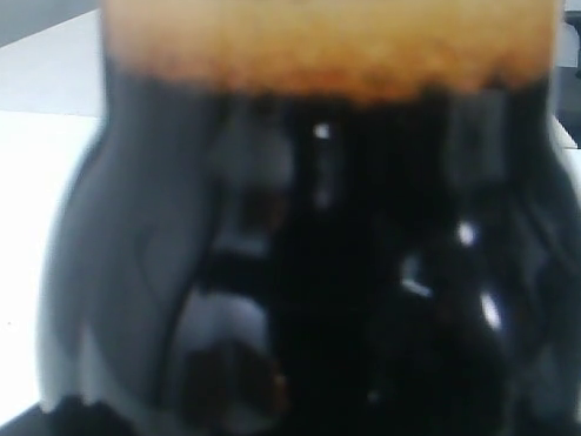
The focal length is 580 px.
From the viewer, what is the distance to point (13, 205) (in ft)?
1.37

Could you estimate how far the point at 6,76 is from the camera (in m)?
0.68

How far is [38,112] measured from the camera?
0.58 meters

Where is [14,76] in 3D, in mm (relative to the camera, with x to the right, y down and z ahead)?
(-318, -163, 681)

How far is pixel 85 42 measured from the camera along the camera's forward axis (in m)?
0.83

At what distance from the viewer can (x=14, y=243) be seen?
37.4 cm

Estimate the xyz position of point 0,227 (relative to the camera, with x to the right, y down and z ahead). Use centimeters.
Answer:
(-19.0, 0.6, 39.0)

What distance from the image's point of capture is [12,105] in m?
0.60

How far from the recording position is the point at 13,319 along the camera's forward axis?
12.25 inches

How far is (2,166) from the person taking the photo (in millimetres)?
471

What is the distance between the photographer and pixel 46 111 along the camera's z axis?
0.59 metres
